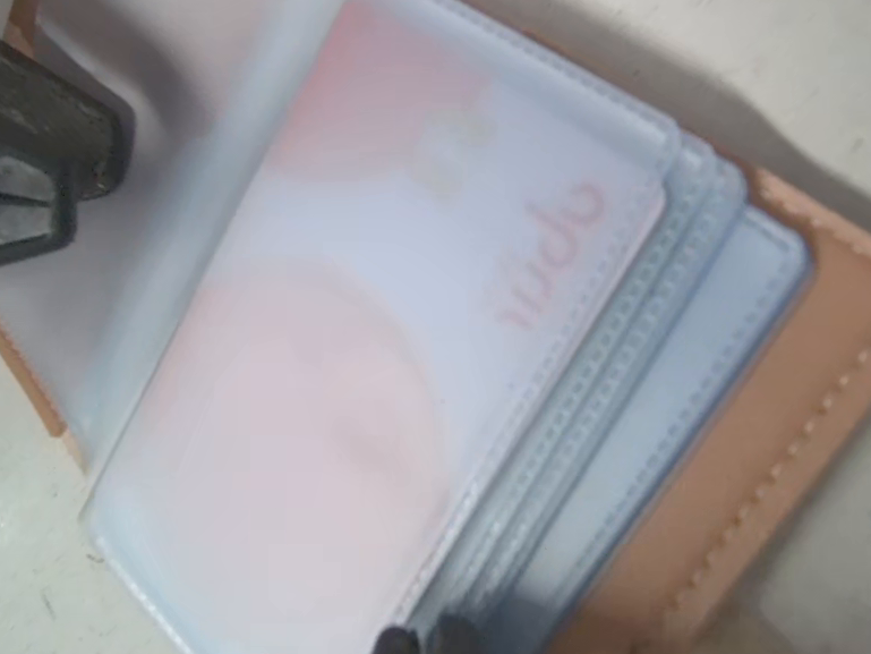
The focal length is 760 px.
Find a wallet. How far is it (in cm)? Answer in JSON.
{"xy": [440, 347], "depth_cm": 9.8}
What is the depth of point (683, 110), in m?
0.098
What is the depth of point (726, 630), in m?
0.091
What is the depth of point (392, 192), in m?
0.103
